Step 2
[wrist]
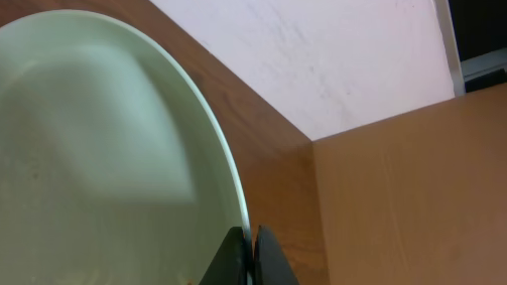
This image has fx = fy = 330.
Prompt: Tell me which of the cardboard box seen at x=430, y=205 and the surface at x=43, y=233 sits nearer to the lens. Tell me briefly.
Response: The surface at x=43, y=233.

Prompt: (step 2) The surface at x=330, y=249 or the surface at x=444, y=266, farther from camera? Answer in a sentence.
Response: The surface at x=330, y=249 is the more distant one.

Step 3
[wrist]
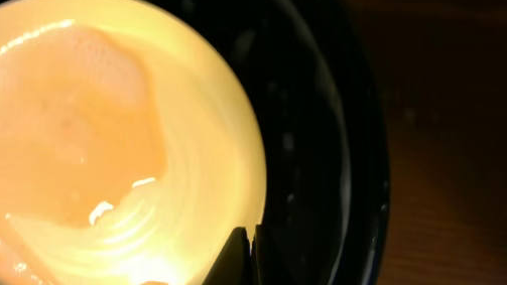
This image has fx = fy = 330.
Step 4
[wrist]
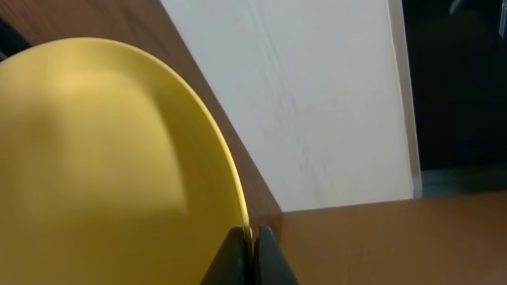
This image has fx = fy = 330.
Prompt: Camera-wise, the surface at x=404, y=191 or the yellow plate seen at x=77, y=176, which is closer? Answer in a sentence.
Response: The nearer one is the yellow plate seen at x=77, y=176.

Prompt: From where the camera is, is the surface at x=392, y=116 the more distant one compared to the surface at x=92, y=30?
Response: Yes

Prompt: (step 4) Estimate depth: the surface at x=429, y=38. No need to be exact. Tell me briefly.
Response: 65 cm or so.

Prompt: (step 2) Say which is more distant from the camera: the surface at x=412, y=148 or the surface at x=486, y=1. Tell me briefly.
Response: Looks like the surface at x=412, y=148.

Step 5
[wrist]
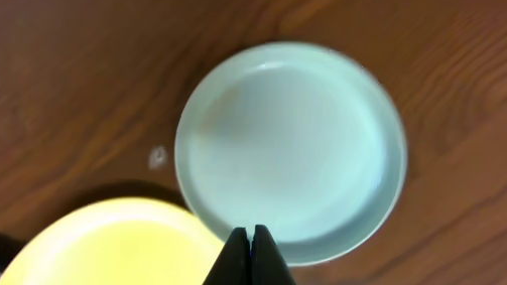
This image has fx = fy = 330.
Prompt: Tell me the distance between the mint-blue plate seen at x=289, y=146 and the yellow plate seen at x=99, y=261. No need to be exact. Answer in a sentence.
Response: It comes to 19 cm.

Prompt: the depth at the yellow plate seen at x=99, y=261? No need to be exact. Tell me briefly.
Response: Looks like 27 cm.

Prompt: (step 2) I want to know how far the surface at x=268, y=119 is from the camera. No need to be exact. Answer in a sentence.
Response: It's roughly 72 cm from the lens.

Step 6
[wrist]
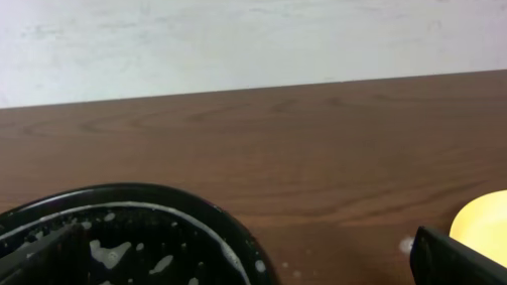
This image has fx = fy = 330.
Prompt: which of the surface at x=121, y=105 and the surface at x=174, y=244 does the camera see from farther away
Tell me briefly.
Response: The surface at x=121, y=105, by depth.

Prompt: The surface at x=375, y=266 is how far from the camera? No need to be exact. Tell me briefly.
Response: Roughly 28 cm from the viewpoint.

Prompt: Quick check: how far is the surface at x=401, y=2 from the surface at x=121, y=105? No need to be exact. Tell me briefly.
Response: ~52 cm

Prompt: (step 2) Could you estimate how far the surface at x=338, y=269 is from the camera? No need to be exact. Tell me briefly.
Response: 74 cm from the camera.

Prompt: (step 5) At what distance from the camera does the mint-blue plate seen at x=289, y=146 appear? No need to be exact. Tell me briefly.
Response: Roughly 29 cm from the viewpoint.

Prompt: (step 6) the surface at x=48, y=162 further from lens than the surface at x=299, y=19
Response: No

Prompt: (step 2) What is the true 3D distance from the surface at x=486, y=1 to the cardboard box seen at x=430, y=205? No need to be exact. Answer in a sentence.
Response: It comes to 40 cm.

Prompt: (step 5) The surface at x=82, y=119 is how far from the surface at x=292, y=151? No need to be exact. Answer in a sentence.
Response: They're about 20 cm apart.

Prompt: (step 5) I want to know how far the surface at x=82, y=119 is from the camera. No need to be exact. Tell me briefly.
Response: Close to 30 cm.

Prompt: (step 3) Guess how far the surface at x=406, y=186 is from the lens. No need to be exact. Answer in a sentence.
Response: It's 19 cm away.

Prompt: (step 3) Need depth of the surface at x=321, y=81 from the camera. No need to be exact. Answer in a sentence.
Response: I'd estimate 18 cm.

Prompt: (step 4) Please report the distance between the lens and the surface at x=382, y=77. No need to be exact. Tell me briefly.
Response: Approximately 62 cm.

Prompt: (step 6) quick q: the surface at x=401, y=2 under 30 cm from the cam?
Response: No

